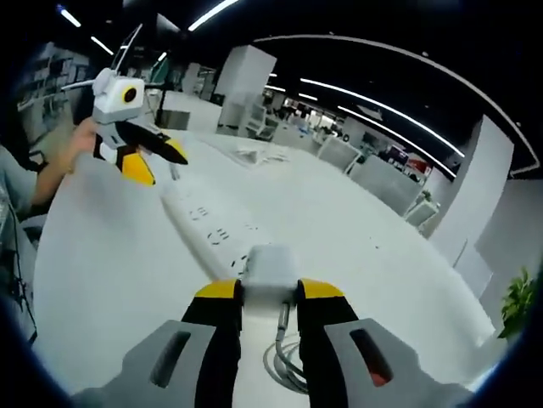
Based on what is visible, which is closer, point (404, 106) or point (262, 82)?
point (404, 106)

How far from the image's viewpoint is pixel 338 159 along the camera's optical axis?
5.826ft

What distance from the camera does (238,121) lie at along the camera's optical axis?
13.851 feet

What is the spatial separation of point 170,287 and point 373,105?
5.10 m

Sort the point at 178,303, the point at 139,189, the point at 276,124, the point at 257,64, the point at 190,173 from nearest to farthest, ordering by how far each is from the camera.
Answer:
1. the point at 178,303
2. the point at 139,189
3. the point at 190,173
4. the point at 276,124
5. the point at 257,64

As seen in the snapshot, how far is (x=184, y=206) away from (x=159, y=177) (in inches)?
5.06

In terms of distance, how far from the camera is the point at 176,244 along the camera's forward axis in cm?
20.0

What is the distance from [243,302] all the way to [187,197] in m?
0.19

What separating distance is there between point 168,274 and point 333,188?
638mm

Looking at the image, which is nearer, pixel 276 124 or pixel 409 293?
pixel 409 293

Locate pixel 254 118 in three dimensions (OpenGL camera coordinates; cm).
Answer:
(-29.2, 162.0, -317.3)

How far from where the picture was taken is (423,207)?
121.3cm

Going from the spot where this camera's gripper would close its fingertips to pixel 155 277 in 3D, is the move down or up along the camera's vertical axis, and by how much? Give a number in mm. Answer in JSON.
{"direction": "down", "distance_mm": 23}

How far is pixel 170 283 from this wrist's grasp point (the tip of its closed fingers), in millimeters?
122

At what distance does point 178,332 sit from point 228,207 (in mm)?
225

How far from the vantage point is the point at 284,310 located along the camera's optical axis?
0.10 meters

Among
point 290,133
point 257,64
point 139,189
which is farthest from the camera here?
point 257,64

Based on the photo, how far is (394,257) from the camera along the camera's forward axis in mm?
389

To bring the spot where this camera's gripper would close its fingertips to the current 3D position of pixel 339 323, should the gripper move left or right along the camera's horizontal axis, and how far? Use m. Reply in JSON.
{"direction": "right", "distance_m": 0.020}

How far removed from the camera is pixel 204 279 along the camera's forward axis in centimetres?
17.8

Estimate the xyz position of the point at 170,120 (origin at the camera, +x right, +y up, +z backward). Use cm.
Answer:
(-111.9, 93.4, -164.9)

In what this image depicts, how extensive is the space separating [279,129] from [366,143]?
2547mm

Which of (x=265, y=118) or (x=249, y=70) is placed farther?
(x=249, y=70)

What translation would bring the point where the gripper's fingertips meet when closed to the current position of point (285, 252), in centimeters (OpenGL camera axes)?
(0.1, 1.5, -1.7)

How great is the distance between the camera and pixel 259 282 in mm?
107

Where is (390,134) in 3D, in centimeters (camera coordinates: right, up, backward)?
(310.4, 176.2, -362.6)

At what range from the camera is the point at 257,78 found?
12.503 ft
